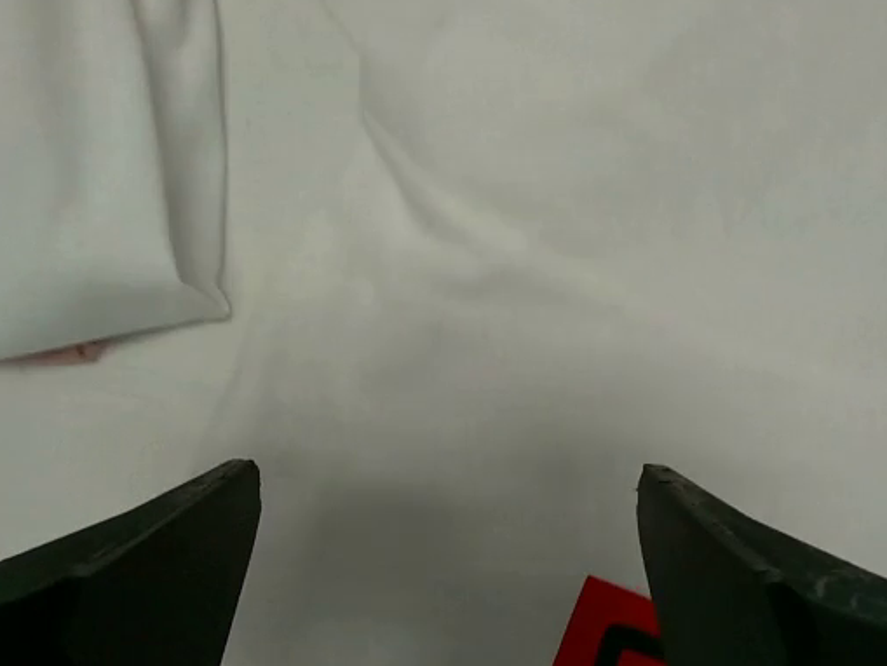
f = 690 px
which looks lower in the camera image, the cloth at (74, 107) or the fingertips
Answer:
the fingertips
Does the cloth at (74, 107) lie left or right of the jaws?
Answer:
left
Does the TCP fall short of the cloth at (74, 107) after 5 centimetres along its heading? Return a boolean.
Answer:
true
